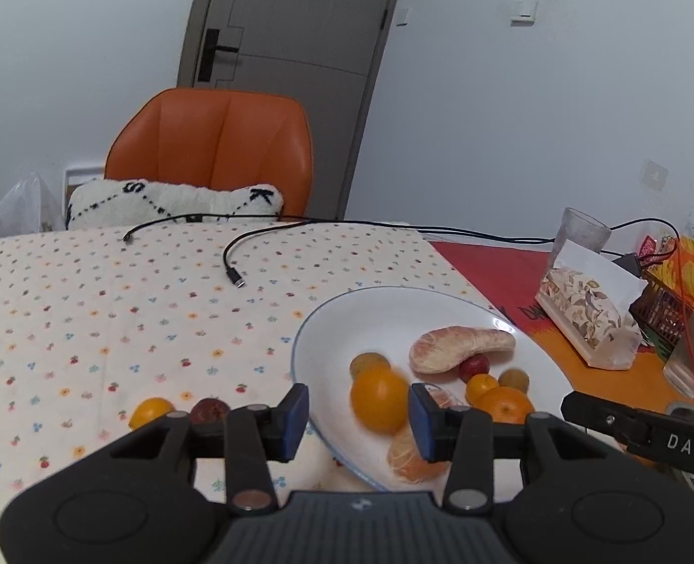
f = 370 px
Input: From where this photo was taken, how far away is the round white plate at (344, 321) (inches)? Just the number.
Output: 10.7
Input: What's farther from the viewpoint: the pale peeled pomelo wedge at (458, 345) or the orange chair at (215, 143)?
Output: orange chair
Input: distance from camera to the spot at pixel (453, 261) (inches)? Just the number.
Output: 19.8
